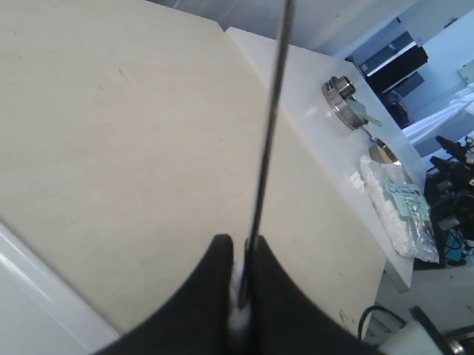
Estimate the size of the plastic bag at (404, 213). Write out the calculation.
Real size ≈ 27.4 cm
Edges: (382, 164), (426, 260)
Size in the image = √((426 − 382)² + (260 − 164)²) = 106 px
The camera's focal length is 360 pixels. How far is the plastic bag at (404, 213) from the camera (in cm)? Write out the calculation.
Distance = focal length × real size / size in the image = 360 × 27.4 / 106 = 93.1 cm
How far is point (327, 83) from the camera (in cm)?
127.5
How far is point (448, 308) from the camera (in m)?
1.433
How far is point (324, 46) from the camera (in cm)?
181.8
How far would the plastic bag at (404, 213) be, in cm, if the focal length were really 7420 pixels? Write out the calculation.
Distance = focal length × real size / size in the image = 7420 × 27.4 / 106 = 1918.0 cm
